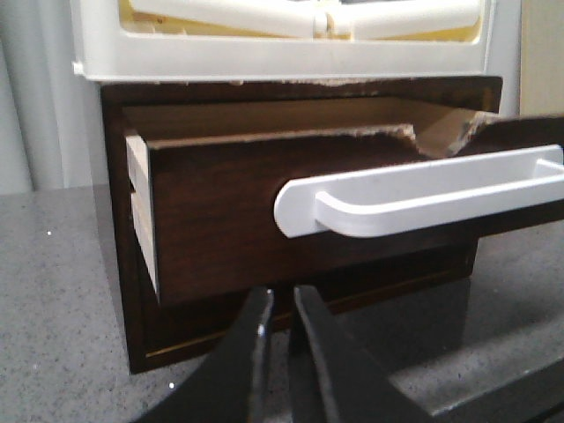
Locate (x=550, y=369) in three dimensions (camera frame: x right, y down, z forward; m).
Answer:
(0.207, 0.136, 0.338)

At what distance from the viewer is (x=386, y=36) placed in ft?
1.108

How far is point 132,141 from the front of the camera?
0.250 meters

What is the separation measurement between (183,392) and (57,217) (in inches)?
25.14

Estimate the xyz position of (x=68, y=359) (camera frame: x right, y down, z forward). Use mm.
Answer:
(-170, 132, 348)

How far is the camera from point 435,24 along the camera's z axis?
35.2 cm

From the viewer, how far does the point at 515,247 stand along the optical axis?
0.524 meters

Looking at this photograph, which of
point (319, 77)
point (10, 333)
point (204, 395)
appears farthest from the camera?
point (10, 333)

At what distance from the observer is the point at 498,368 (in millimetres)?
338

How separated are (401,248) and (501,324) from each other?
8.40 inches

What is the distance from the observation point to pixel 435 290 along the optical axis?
43.7 cm

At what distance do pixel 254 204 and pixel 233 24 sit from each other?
0.462ft

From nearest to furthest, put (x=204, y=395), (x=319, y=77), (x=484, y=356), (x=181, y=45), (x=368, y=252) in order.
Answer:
(x=204, y=395) < (x=368, y=252) < (x=181, y=45) < (x=319, y=77) < (x=484, y=356)

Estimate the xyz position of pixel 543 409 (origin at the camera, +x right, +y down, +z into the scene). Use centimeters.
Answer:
(20.0, 16.5, 33.5)

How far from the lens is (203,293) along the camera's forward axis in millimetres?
208

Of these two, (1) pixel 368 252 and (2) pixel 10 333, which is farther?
(2) pixel 10 333

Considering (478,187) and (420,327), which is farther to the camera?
(420,327)

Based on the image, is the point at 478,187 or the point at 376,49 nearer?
the point at 478,187

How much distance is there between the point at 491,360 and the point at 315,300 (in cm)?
30.9

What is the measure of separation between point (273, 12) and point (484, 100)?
0.220 meters

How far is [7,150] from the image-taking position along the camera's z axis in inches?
27.40

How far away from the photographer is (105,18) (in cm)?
25.3

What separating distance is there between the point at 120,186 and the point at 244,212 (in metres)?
0.111
